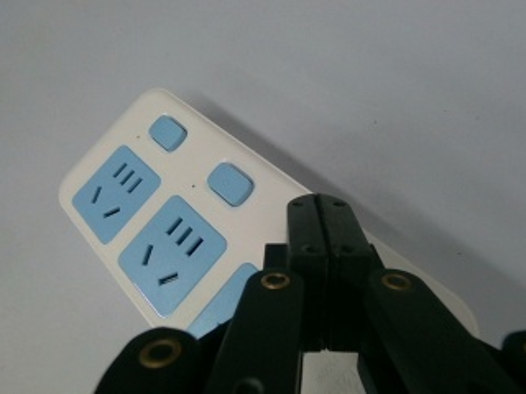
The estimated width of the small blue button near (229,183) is 1 cm.
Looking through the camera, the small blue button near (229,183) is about 13 cm away.
